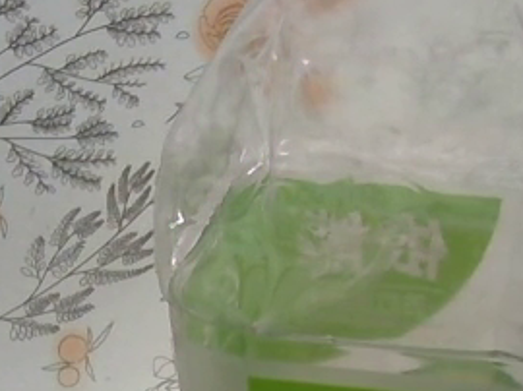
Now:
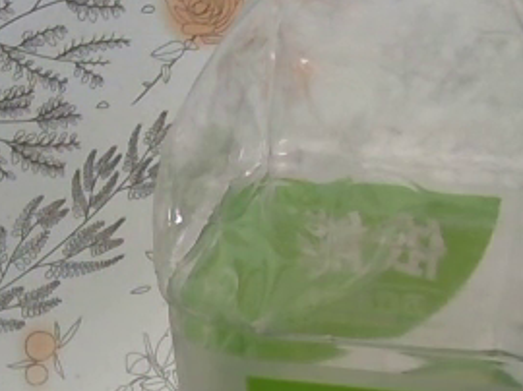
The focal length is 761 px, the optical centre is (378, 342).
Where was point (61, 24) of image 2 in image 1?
[101, 48]
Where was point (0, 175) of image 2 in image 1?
[41, 188]
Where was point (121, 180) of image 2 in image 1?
[153, 194]
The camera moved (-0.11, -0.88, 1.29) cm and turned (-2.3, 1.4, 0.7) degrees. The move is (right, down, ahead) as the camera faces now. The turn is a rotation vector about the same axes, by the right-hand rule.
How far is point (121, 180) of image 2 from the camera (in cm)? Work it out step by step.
Match in image 1: (153, 194)
Lens distortion: small
Corrected for the turn = (153, 194) rotated by (2.3, -1.4, -0.7) degrees = (129, 164)
Shift in y = 164 - 180 = -16 px
Pixels from centre = 164 - 342 = -178 px
Depth = (focal length · move down - pixels from centre · move ahead) / shift = (761 · (-0.88) - (-178) · 1.29) / (-16) = (-669.68 - (-229.62)) / (-16) = -440.06 / (-16) = 27.5 cm
